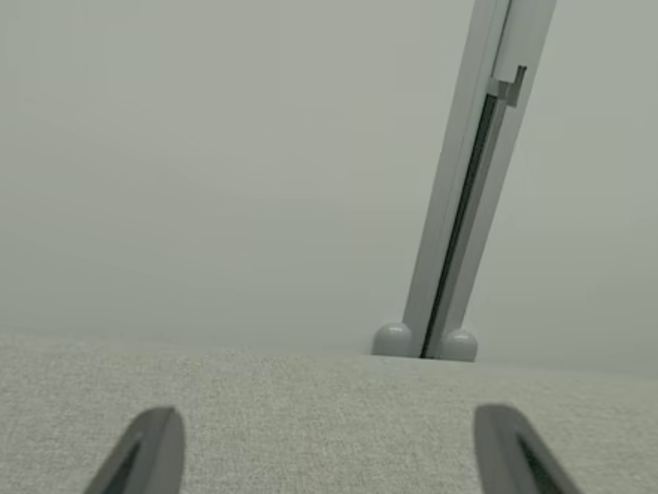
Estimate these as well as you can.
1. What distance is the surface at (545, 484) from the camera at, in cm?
about 9cm
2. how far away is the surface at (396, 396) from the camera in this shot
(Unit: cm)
about 35cm
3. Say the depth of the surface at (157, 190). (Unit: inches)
about 25in
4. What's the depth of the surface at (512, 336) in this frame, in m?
about 0.74m
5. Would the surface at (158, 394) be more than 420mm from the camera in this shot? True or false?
false
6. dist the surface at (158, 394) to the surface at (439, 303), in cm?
about 45cm
